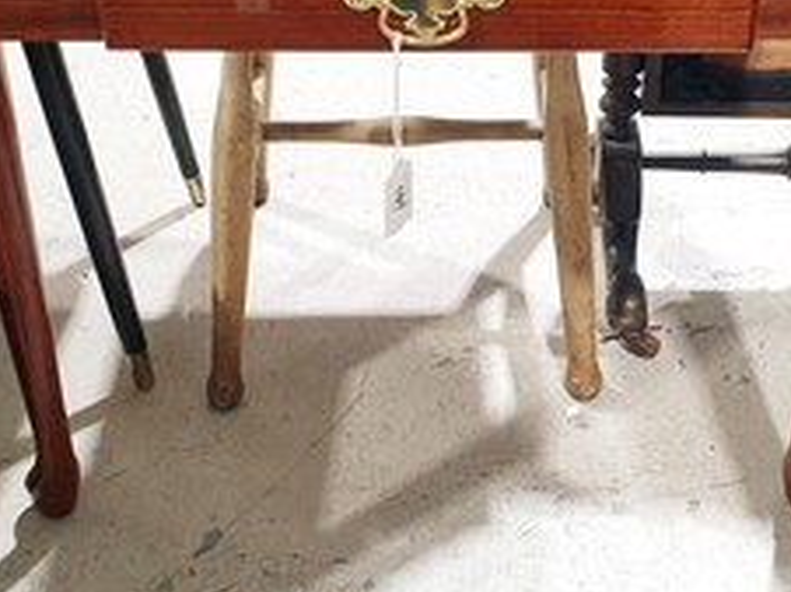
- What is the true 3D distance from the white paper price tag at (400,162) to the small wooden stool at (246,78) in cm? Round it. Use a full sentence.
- The distance from the white paper price tag at (400,162) to the small wooden stool at (246,78) is 28 cm.
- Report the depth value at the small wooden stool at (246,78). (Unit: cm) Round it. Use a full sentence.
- Looking through the camera, the small wooden stool at (246,78) is about 145 cm away.
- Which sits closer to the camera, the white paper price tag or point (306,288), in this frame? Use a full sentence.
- Comparing the white paper price tag with point (306,288), the nearer to the camera is the white paper price tag.
